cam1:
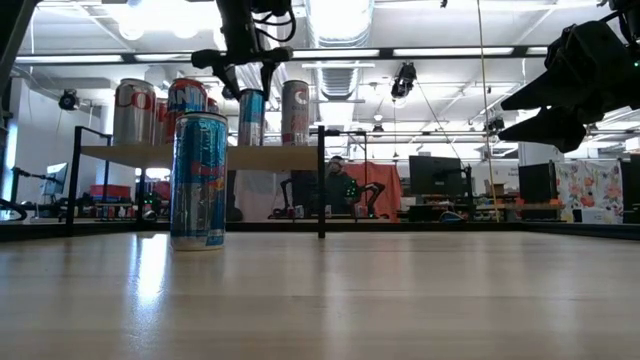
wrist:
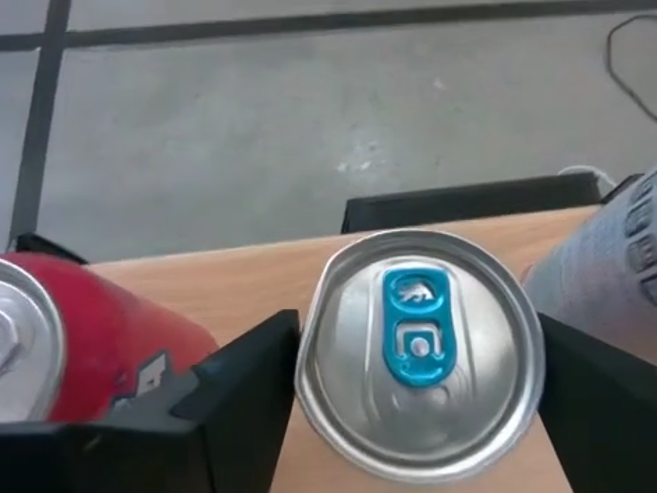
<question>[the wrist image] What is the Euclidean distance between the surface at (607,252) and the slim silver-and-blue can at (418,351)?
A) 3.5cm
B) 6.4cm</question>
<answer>B) 6.4cm</answer>
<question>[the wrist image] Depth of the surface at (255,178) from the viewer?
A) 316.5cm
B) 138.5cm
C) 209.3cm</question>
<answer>B) 138.5cm</answer>
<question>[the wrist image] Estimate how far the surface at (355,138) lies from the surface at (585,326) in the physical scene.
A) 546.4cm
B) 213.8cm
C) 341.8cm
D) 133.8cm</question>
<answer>D) 133.8cm</answer>
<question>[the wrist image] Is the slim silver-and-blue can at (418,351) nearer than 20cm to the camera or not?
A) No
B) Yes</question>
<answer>B) Yes</answer>
